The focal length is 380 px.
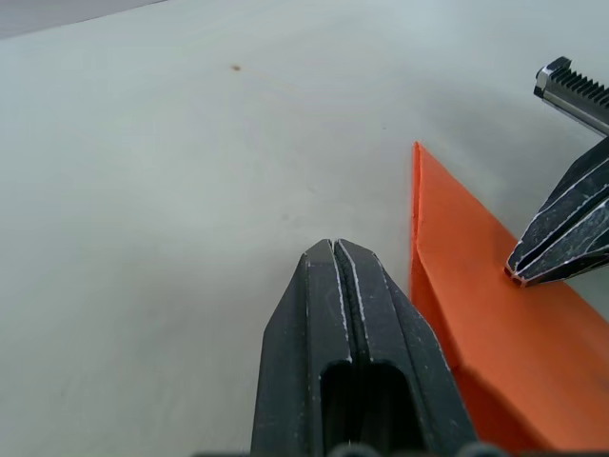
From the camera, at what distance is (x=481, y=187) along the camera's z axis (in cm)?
13.3

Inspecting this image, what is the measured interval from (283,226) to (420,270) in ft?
0.138

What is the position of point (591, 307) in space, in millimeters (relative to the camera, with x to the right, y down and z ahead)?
(84, 24, 110)

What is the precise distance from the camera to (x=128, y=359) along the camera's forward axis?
8.7 cm

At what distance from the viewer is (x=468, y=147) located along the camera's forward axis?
5.70 inches

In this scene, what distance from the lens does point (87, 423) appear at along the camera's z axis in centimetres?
7.9

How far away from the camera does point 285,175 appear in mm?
130

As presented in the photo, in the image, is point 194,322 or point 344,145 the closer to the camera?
point 194,322

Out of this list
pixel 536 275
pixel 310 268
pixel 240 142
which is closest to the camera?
pixel 310 268

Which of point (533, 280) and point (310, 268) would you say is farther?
point (533, 280)

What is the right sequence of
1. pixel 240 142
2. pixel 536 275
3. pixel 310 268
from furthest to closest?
pixel 240 142 > pixel 536 275 > pixel 310 268

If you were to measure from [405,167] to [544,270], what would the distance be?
0.056 m

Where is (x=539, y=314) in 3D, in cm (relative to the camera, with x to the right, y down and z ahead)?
(6.5, 2.4, 10.4)

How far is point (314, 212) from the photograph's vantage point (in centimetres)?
11.9

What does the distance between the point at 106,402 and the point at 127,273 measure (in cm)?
3.1

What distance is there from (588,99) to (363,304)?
0.416ft

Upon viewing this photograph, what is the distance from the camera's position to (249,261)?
0.343 feet

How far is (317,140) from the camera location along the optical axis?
0.140 metres

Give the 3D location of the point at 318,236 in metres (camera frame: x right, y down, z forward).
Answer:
(0.004, 0.003, 0.113)

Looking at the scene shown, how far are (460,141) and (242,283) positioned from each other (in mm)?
102

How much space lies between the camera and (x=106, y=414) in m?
0.080

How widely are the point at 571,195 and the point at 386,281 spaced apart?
6.8cm

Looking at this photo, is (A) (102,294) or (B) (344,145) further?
(B) (344,145)
